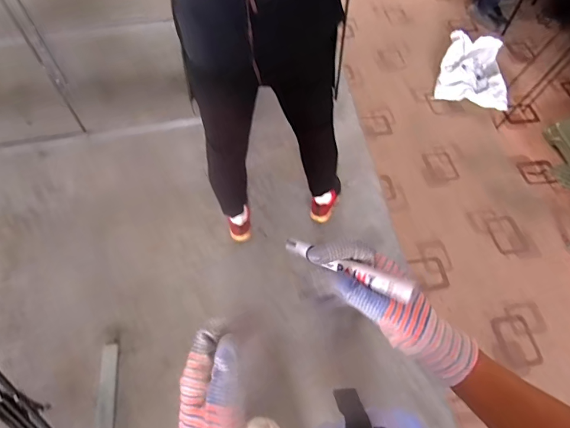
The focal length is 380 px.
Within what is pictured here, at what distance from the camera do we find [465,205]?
65.28 inches

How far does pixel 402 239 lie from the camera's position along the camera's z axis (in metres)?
1.640

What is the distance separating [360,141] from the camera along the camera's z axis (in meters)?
1.835

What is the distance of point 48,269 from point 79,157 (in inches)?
21.17

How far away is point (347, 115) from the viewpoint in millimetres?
1879

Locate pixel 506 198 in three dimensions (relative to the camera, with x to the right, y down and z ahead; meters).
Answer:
(0.981, -0.068, 1.671)

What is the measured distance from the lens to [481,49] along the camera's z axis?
2.125 meters

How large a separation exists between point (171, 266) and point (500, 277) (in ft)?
4.200

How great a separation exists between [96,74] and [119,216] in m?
0.784

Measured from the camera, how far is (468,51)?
213.9 cm

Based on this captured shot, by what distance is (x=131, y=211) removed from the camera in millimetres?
1654

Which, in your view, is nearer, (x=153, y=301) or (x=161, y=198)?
(x=153, y=301)

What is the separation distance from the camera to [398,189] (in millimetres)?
1708

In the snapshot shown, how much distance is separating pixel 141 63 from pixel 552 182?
204.7cm

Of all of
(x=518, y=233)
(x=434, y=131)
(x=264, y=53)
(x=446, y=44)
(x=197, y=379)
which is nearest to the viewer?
(x=197, y=379)

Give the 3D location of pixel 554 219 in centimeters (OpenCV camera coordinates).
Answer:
(117.6, 2.6, 163.8)

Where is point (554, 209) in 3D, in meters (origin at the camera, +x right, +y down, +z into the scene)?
(1.191, -0.018, 1.658)

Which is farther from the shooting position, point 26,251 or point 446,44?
point 446,44

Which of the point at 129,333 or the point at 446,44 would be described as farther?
the point at 446,44

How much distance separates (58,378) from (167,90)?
4.538 feet

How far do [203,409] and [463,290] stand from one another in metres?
1.386

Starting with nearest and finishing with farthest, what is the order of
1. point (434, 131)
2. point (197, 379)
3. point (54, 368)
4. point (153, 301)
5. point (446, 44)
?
point (197, 379) < point (54, 368) < point (153, 301) < point (434, 131) < point (446, 44)

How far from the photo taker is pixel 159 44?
1.912 m
